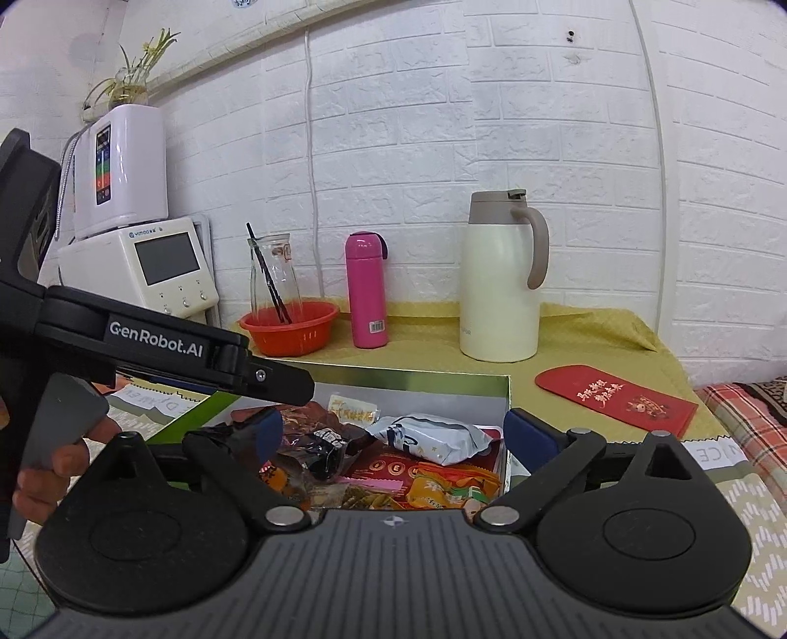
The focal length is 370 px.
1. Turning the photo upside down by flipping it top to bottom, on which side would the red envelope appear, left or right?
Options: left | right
right
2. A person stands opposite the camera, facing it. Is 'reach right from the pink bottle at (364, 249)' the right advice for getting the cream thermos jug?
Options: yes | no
no
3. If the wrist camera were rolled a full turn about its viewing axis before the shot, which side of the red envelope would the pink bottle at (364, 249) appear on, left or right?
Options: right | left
left
